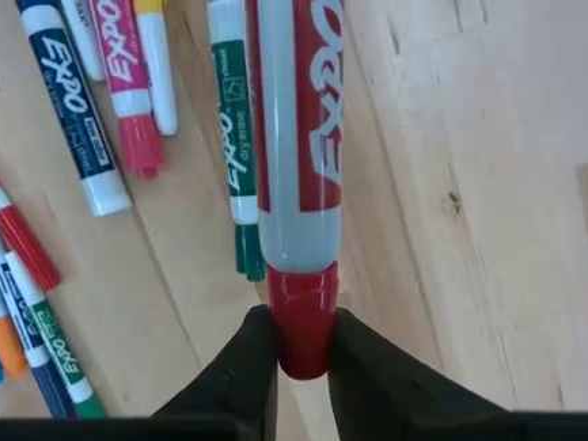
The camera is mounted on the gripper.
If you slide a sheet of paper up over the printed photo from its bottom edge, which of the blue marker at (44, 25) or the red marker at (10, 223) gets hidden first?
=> the red marker
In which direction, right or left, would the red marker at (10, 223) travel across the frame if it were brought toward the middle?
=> right
